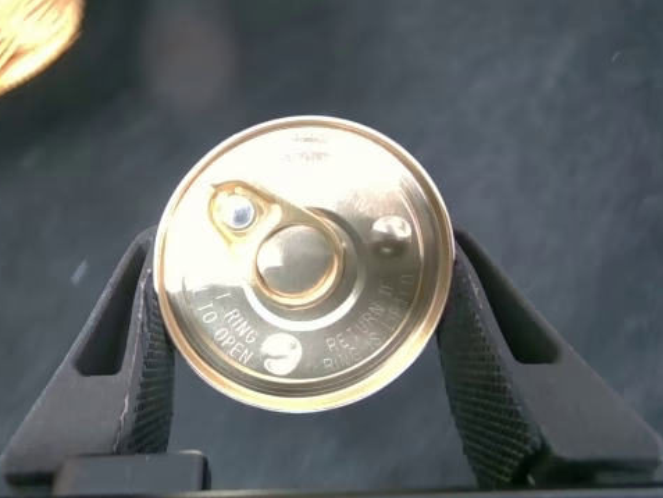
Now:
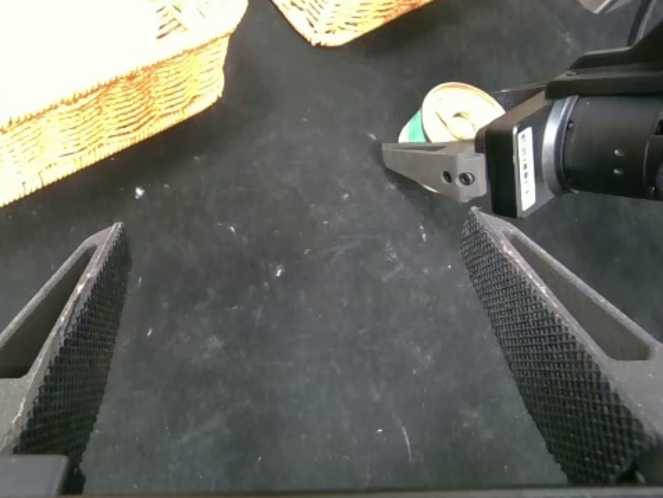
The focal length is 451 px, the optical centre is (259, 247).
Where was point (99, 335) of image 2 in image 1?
on the gripper
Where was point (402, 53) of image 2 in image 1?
out of view
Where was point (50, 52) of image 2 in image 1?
out of view
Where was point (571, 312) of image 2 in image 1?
on the gripper
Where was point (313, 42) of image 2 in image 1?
out of view
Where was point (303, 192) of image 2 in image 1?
hidden
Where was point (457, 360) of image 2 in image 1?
[359, 454]
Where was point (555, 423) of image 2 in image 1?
on the gripper
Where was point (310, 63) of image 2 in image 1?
out of view
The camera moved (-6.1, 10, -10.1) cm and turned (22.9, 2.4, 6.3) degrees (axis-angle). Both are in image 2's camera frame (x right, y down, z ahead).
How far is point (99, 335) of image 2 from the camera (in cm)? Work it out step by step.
In image 1: it moves with the camera, so can't triangulate
Depth by eye ≈ 9.5 cm
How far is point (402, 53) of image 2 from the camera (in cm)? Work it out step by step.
In image 1: out of view, so can't triangulate
Depth by eye ≈ 34.1 cm
